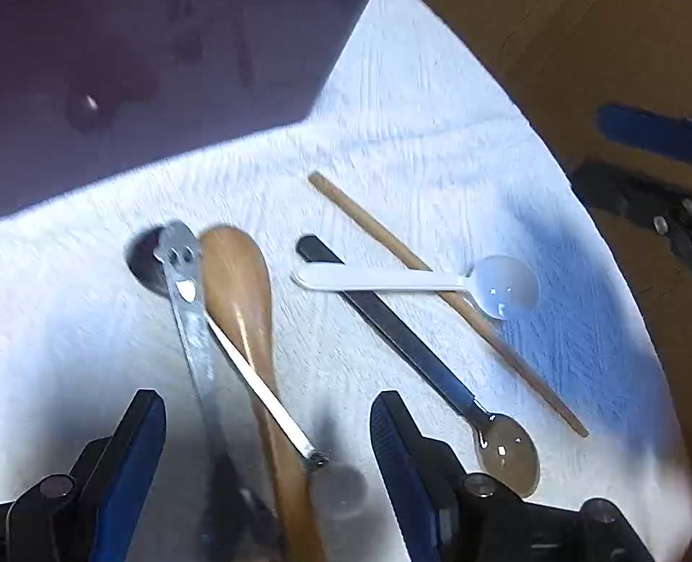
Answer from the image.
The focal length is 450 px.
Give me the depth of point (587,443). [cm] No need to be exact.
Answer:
22cm
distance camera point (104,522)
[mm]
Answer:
63mm
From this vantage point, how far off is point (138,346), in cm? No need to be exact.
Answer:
15cm
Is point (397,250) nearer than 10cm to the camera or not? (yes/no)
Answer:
no
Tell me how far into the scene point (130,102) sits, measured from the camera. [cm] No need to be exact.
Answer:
14cm
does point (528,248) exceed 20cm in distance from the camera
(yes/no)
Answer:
yes
